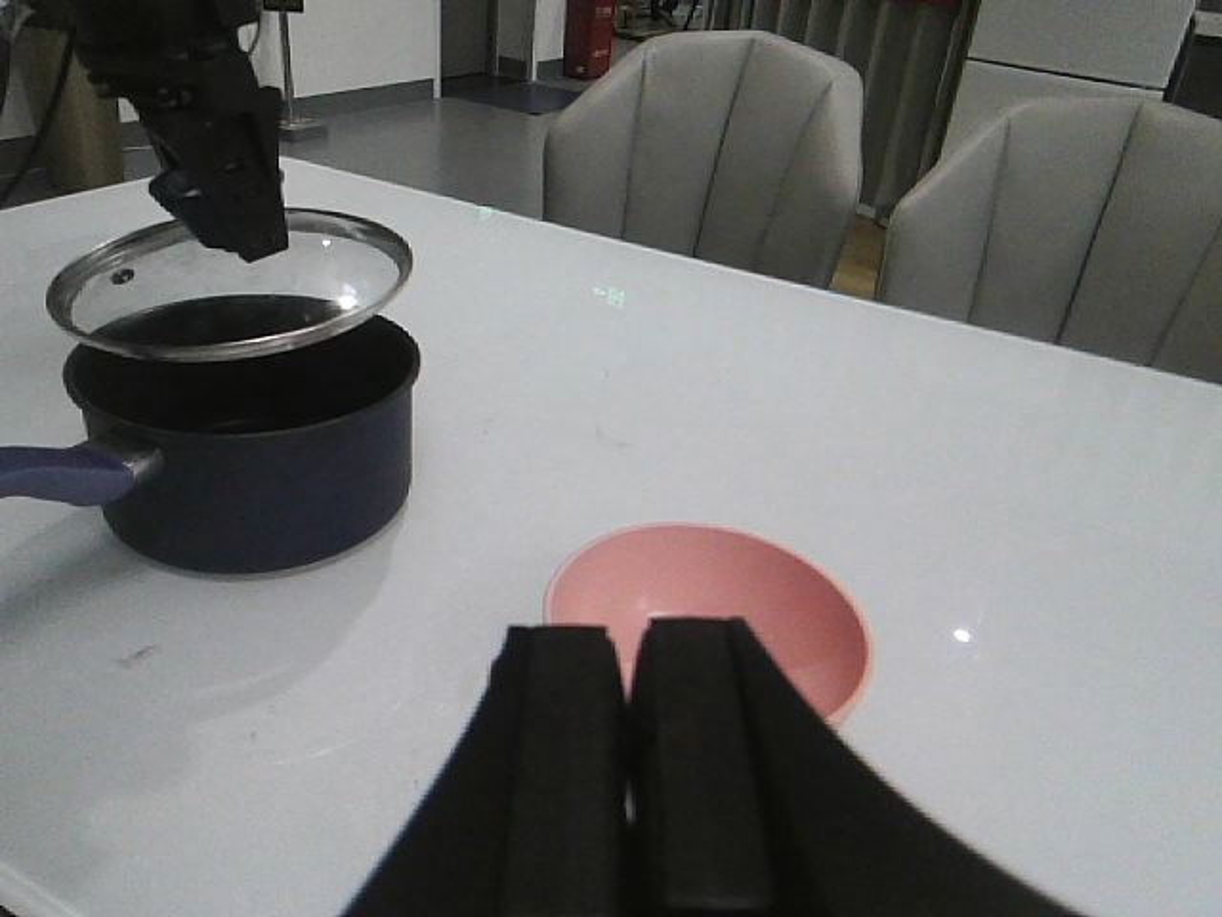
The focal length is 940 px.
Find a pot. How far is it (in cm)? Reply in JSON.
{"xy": [260, 463], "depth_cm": 43.7}
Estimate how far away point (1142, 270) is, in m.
1.182
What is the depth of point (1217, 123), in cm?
117.0
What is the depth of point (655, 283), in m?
0.902
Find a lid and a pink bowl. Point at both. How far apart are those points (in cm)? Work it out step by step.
Lid: at (125, 295), depth ≈ 47.8 cm
Pink bowl: at (638, 574), depth ≈ 44.0 cm
Gap in the image plane ≈ 29.1 cm
Depth gap = 47.8 - 44.0 = 3.8 cm
Straight-line distance = √(gap in the image plane² + depth gap²) = √(29.1² + 3.8²) = 29.3 cm
